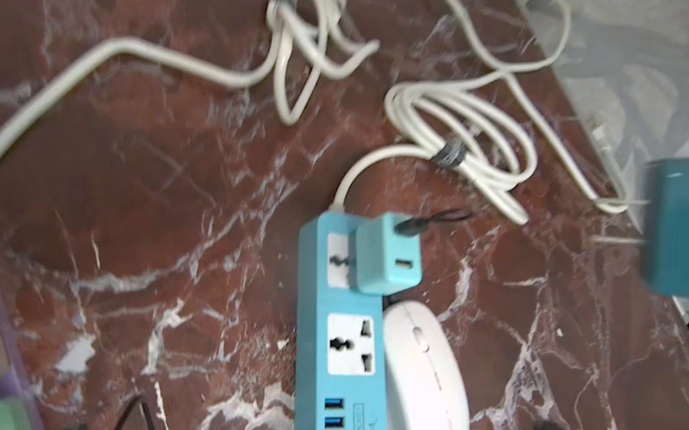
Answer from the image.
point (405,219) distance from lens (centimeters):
26.4
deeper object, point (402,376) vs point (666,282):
point (402,376)
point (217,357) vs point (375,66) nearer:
point (217,357)
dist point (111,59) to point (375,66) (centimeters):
22.5
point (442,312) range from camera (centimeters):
35.9
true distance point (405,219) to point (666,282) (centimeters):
13.6
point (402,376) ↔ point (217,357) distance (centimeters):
11.8
